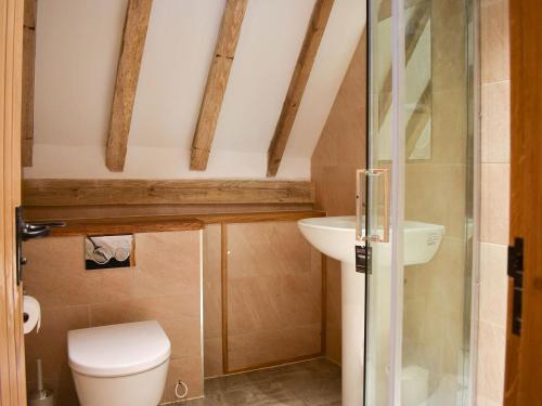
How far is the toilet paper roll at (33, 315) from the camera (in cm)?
133.2
